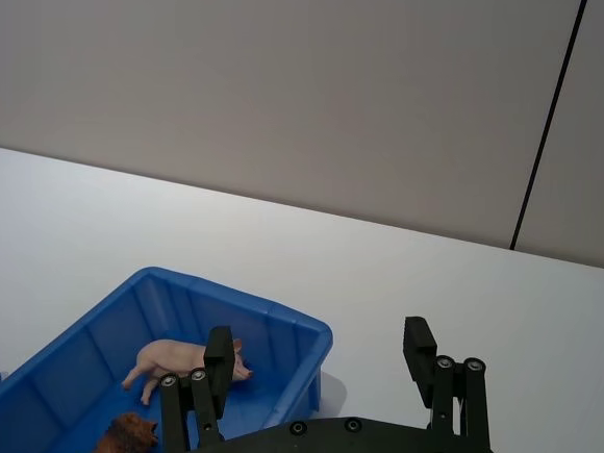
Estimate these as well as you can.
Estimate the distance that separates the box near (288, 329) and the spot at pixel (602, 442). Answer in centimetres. 23.1
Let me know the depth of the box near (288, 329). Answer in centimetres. 29.5
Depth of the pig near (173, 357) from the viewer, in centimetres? 32.4
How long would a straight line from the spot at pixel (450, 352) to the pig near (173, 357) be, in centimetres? 23.0
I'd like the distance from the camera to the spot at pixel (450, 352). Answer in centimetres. 34.7
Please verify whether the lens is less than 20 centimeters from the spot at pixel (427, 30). no
